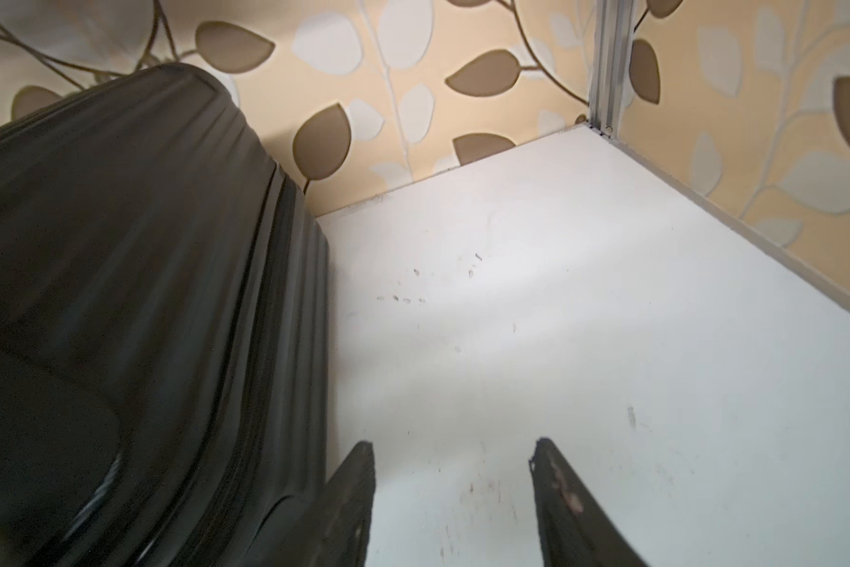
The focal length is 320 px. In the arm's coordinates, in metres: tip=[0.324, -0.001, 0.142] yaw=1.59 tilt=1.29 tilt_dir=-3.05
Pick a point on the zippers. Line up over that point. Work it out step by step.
Zippers: pixel (276, 265)
Where the gripper would land: (509, 553)
Error right in the image ~ -0.153 m
Error up in the image ~ 0.160 m
Image right, in the arm's axes = (cos(yaw), sin(yaw)) = (cos(1.59), sin(1.59)) = (-0.019, 1.000)
Image up, in the arm's axes = (-sin(yaw), cos(yaw)) = (-1.000, -0.019)
Move = error right * image right + error up * image up = -0.153 * (-0.019, 1.000) + 0.160 * (-1.000, -0.019) = (-0.157, -0.156) m
Goal = tip + move = (0.324, -0.001) + (-0.157, -0.156) = (0.167, -0.157) m
Length of the move = sqrt((-0.157)**2 + (-0.156)**2) = 0.221 m
Already lined up (within 0.02 m)? 0.221 >= 0.02, so no
